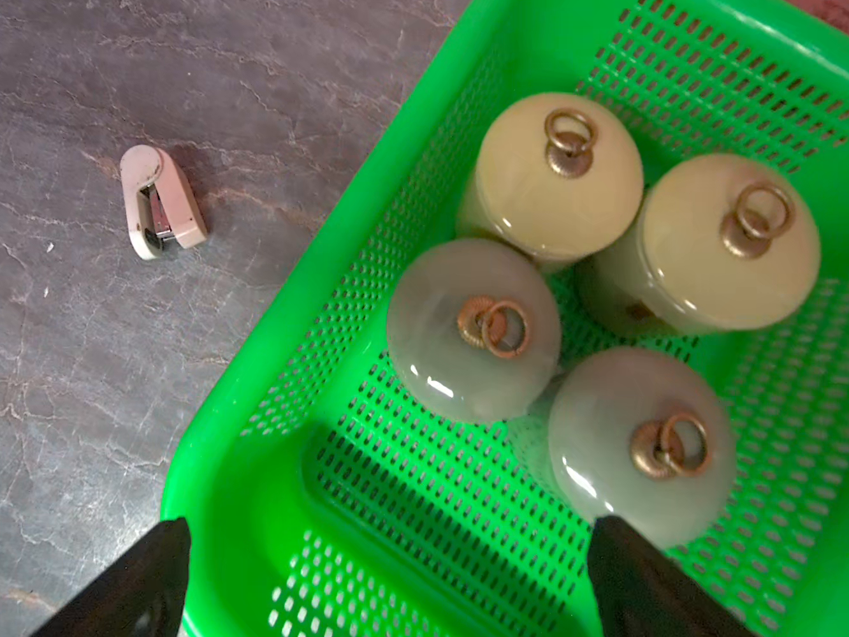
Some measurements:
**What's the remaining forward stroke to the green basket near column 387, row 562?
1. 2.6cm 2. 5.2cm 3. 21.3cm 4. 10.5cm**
4. 10.5cm

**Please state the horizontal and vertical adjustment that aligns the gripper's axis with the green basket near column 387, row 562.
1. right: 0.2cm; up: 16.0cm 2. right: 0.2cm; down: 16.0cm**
2. right: 0.2cm; down: 16.0cm

